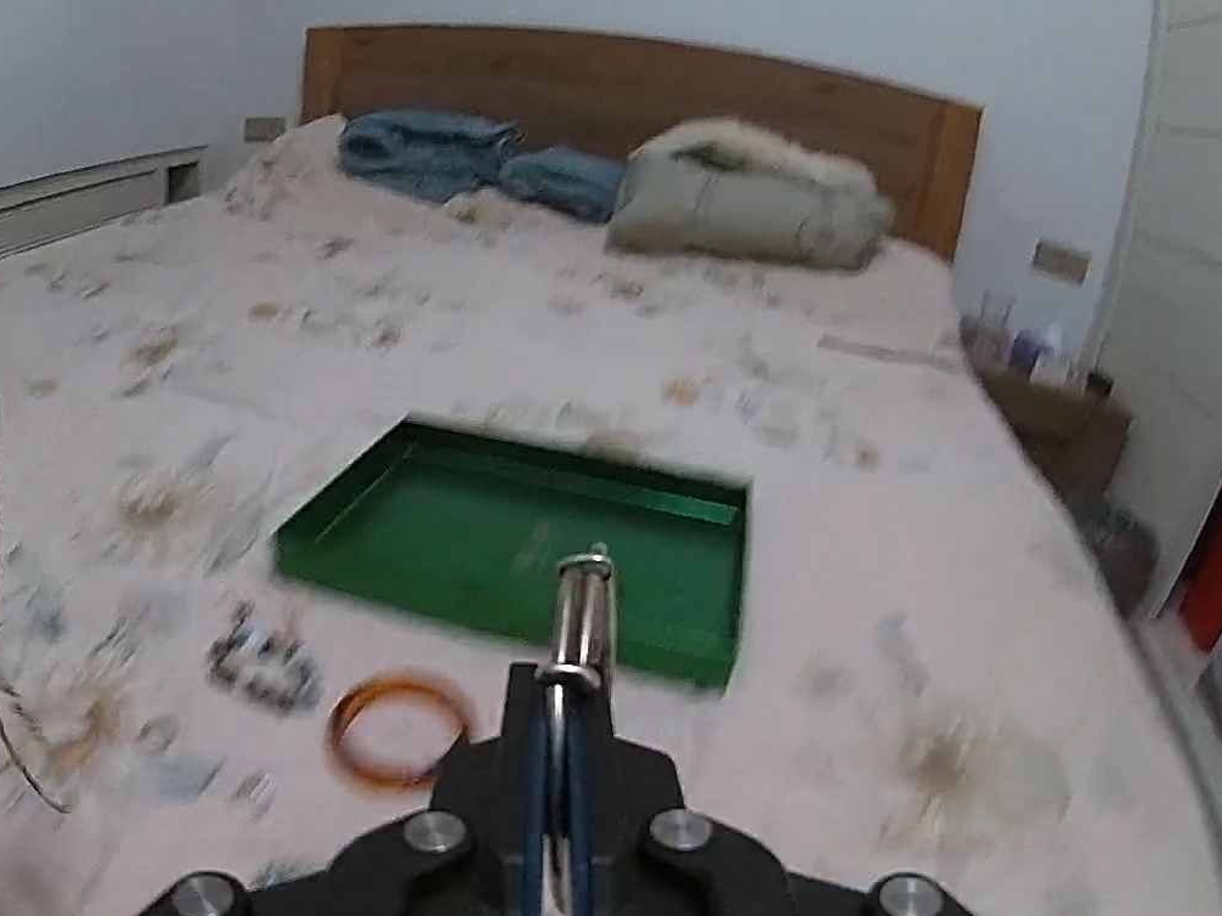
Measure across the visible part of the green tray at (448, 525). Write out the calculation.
Physical size ≈ 31.6 cm
Opposite edges: (308, 502), (741, 588)
Size in the image = √((741 - 308)² + (588 - 502)²) = 441 px
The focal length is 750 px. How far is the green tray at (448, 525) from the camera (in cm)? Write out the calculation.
Distance = focal length · physical size / size in the image = 750 · 31.6 / 441 = 53.7 cm
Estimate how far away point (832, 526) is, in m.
0.604
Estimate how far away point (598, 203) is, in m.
1.548
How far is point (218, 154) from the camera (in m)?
2.159
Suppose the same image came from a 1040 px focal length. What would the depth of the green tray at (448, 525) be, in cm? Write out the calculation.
Distance = focal length · physical size / size in the image = 1040 · 31.6 / 441 = 74.5 cm
